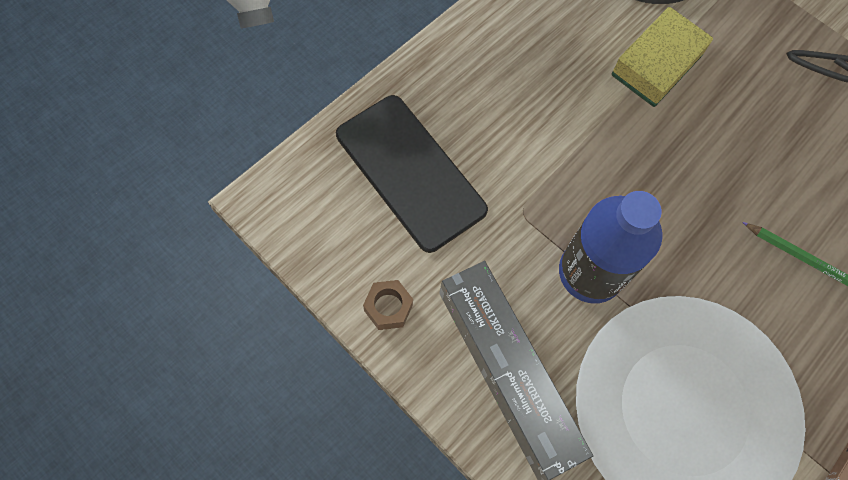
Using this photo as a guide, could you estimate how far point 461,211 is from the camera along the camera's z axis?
708mm

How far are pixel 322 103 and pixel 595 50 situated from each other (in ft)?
3.297

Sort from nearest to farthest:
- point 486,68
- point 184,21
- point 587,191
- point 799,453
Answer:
point 799,453 < point 587,191 < point 486,68 < point 184,21

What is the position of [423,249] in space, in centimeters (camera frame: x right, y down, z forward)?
(0.0, 0.9, 69.6)

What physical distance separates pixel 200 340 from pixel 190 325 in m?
0.038

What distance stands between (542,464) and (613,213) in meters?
0.206

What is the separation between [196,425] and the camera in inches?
56.98

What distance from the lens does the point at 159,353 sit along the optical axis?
4.896ft

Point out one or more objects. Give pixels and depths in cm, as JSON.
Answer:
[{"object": "plate", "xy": [688, 396], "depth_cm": 65.7}, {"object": "nut", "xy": [388, 290], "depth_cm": 67.3}]

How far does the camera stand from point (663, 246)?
2.325 ft

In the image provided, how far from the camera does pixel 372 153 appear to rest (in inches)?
28.56

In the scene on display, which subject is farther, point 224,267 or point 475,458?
point 224,267

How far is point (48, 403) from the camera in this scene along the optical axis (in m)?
1.452

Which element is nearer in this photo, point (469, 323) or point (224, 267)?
point (469, 323)

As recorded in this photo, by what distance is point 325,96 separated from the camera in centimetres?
170.3

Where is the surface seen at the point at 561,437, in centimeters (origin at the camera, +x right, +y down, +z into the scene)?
(11.1, 15.9, 60.8)

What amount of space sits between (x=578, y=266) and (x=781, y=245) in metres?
0.214

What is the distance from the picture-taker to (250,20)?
0.653 m
